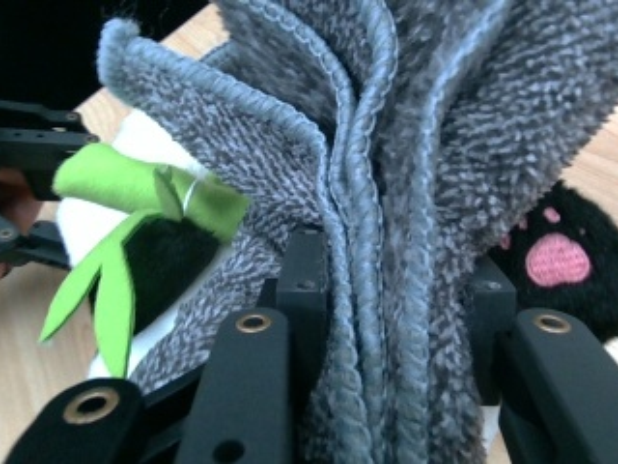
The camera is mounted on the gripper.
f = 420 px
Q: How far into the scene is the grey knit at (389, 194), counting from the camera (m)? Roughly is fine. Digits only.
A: 0.08
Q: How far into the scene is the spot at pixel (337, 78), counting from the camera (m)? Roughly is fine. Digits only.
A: 0.08
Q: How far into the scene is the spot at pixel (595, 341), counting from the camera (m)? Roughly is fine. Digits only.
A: 0.06
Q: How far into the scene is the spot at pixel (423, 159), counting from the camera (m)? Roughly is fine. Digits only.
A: 0.07
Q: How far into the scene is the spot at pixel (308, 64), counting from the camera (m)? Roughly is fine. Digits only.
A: 0.09
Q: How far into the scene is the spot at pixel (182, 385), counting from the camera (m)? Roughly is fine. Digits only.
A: 0.07
